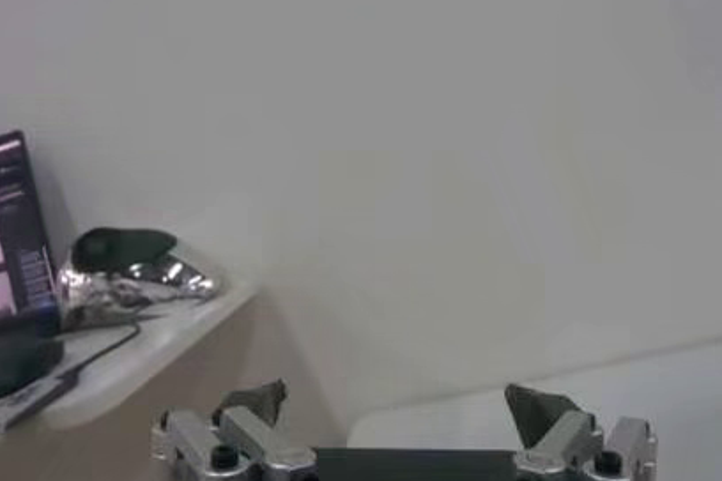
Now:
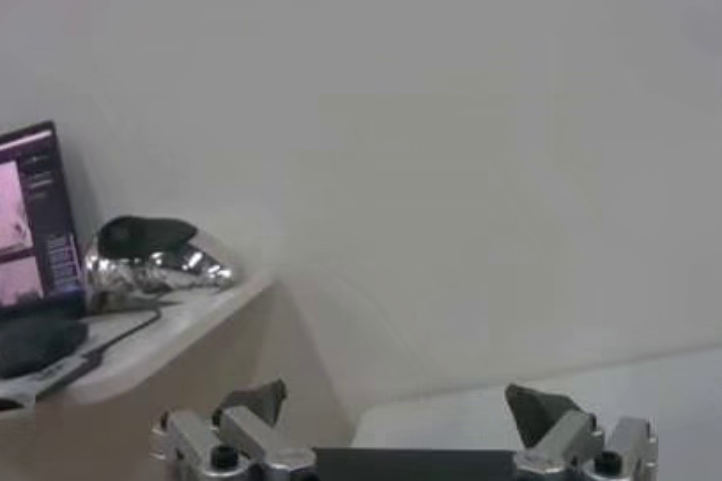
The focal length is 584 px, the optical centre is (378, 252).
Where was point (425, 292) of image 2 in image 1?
[414, 297]
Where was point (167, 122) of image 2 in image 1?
[142, 129]
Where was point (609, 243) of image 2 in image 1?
[599, 241]
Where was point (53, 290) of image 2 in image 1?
[27, 307]
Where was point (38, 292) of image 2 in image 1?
[10, 309]
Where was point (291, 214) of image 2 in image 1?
[273, 221]
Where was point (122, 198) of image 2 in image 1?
[98, 210]
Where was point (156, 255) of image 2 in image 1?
[134, 267]
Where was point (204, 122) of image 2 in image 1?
[180, 128]
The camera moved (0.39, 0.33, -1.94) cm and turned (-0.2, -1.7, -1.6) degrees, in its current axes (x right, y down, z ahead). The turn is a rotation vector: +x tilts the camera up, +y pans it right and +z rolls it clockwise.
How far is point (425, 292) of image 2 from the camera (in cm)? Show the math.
Match in image 1: (414, 297)
Lens distortion: small
Without the rotation = (414, 297) rotated by (0.2, 1.7, 1.6) degrees = (430, 296)
Disparity in x = 430 - 425 = 5 px, too small to triangulate
Depth by eye ~ 73.7 cm
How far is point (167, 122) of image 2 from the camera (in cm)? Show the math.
Match in image 1: (142, 129)
Lens distortion: small
Without the rotation = (142, 129) rotated by (0.2, 1.7, 1.6) degrees = (165, 122)
Disparity in x = 165 - 167 = -2 px, too small to triangulate
Depth by eye ~ 75.0 cm
